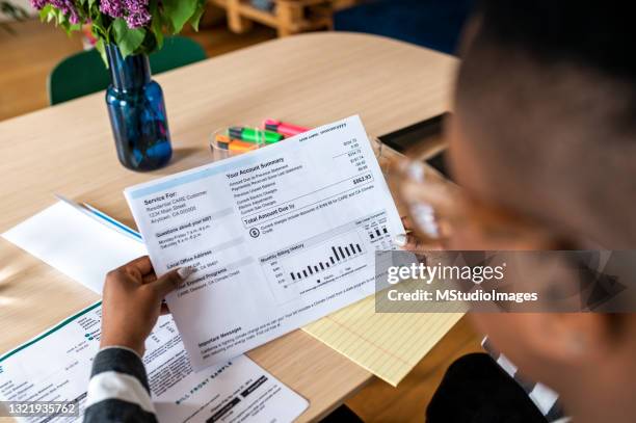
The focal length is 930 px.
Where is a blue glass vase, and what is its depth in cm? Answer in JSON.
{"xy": [137, 112], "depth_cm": 115.3}
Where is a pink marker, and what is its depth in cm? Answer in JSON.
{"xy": [284, 128], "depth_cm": 125.1}
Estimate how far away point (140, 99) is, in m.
1.149
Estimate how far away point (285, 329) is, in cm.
97.0
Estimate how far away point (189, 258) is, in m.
0.946
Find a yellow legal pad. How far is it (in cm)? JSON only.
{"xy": [382, 337], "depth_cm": 96.5}
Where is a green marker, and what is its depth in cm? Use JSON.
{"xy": [255, 135], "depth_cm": 119.5}
